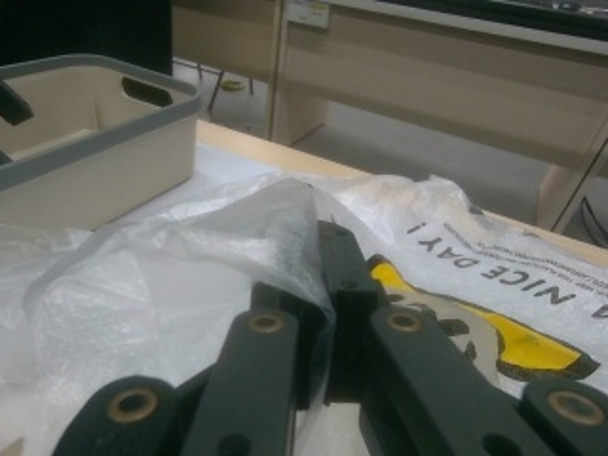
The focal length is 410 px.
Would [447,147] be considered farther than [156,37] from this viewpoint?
Yes

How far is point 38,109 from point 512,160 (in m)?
2.326

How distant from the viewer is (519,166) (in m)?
2.237

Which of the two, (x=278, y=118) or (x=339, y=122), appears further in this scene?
(x=339, y=122)

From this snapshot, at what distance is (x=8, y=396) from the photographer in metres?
0.218

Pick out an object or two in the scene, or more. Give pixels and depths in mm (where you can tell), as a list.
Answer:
- bag (158,276)
- bin (92,158): 305 mm

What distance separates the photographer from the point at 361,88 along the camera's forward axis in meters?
1.615

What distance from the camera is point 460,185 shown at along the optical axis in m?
1.985

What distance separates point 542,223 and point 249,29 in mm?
1386

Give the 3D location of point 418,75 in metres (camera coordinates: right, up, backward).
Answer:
(0.407, 0.546, -1.502)

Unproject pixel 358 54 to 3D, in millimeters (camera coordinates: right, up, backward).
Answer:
(199, 647, -1553)

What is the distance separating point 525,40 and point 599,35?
182 millimetres

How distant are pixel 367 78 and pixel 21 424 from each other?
158.2 cm

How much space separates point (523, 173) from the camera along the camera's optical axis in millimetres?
2175

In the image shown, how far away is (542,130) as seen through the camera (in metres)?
1.424

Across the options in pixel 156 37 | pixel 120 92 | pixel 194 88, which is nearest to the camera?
pixel 194 88

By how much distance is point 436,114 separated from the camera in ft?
5.097

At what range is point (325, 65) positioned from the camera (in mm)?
1628
